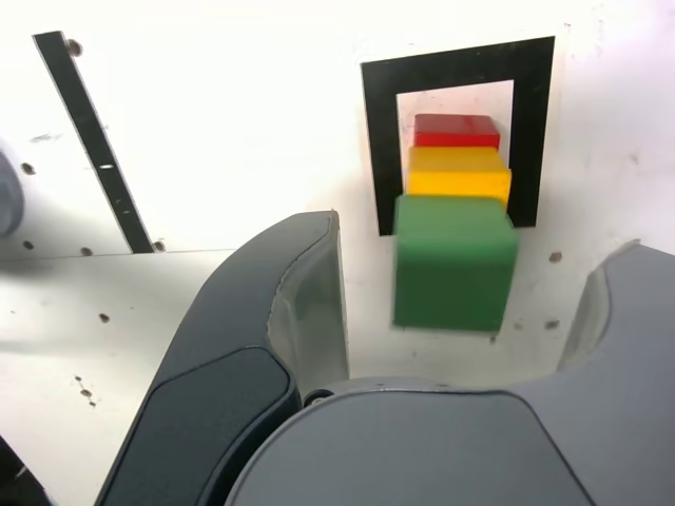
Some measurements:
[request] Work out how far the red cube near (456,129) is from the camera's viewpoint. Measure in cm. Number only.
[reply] 20.7
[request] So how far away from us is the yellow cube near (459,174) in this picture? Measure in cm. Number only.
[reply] 17.2
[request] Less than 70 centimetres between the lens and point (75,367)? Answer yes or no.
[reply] yes
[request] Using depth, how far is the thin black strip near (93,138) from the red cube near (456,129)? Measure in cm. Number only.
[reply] 23.0
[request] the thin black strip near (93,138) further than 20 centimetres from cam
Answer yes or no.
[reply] yes
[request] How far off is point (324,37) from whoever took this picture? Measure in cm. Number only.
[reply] 21.8
